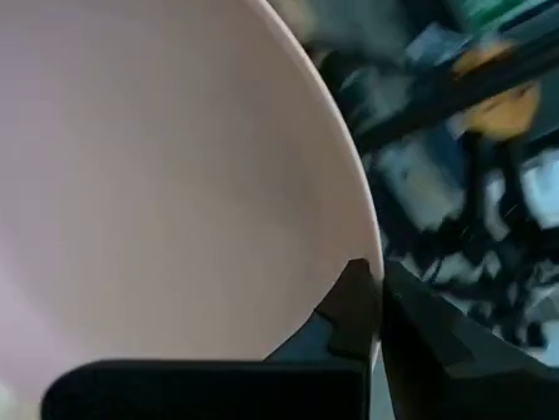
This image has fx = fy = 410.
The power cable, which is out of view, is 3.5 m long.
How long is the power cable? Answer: The power cable is 3.5 m long.
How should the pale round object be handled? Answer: Grip it firmly but gently by its thin rim and keep it steady so it doesn't slip or knock into anything.
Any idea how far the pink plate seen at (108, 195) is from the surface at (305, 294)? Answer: 0.081 m
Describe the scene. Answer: A large, pale, smooth object with a curved rim fills the left side of the view, with dark gripper parts at the bottom edge. Behind it on the right is a blurry, cluttered background with dark bars, a round orange-tan shape and some green at the top.
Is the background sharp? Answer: No, it's very blurry.
